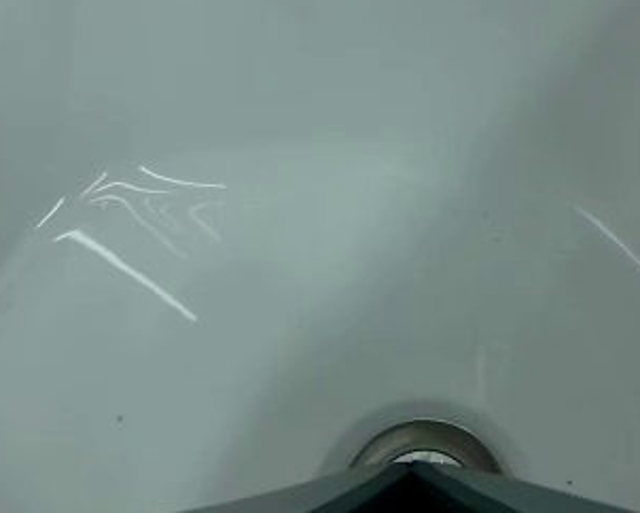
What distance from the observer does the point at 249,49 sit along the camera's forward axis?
0.773 ft

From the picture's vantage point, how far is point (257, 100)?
245mm

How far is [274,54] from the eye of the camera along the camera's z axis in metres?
0.225

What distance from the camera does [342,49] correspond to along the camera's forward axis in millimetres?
196

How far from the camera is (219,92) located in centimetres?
26.3

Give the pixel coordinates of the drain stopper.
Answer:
(424, 444)

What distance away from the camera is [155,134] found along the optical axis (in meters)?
0.305
